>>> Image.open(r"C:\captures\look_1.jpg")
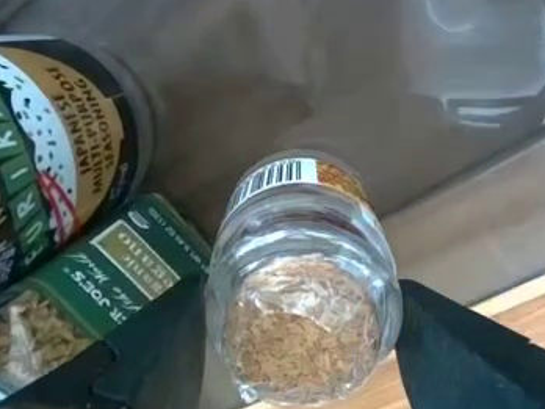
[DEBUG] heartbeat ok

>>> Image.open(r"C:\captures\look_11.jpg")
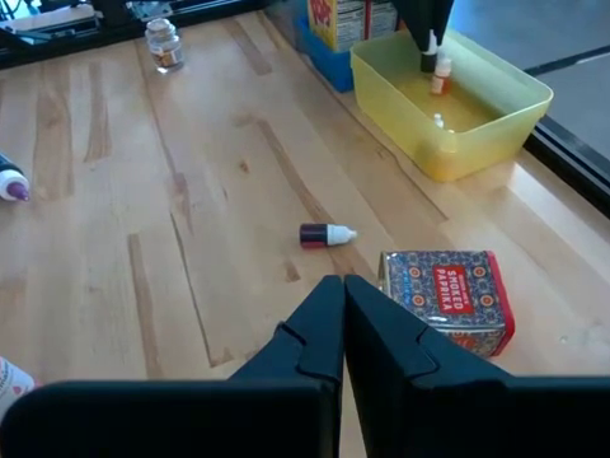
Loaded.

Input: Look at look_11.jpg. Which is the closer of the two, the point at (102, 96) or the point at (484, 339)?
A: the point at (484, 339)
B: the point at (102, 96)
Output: A
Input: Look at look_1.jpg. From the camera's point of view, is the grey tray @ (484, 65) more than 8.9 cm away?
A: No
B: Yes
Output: B
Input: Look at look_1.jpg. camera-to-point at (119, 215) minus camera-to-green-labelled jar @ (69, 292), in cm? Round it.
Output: 3 cm.
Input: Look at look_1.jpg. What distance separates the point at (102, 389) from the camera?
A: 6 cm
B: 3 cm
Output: A
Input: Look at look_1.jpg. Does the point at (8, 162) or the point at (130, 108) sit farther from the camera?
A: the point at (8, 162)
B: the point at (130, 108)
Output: B
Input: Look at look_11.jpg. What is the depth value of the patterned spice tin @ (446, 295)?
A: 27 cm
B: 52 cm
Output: A
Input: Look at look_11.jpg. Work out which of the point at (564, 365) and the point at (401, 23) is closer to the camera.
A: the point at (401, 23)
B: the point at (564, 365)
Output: B
